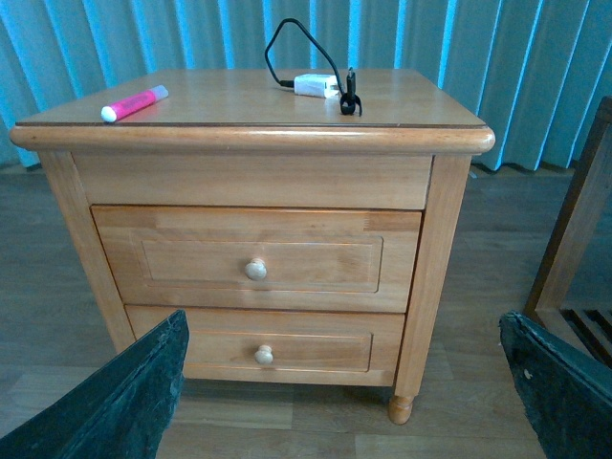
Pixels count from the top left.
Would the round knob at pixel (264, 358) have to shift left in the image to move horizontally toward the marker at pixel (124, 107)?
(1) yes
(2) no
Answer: (1)
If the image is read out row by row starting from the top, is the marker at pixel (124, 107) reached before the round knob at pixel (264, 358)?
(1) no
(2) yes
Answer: (2)
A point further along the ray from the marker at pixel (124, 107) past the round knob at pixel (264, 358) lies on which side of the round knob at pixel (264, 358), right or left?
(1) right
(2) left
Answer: (1)
